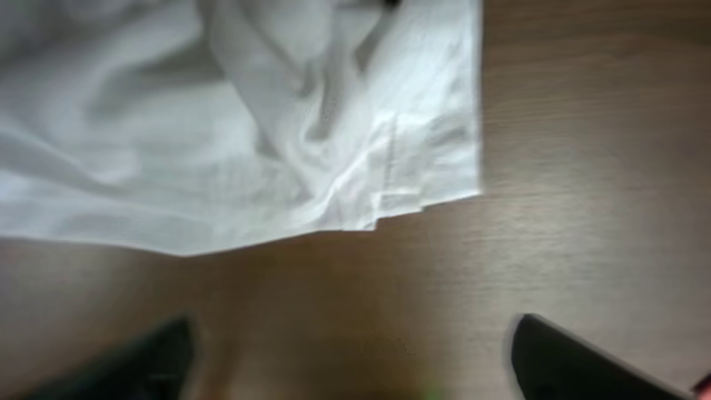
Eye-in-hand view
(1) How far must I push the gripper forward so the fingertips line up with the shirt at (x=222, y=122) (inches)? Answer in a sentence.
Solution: Along the tool axis, the shirt at (x=222, y=122) sits beyond the tool tip by 4.6in.
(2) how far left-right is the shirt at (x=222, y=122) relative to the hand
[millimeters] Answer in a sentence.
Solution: To line the gripper up with the shirt at (x=222, y=122), it needs to move 69mm left.
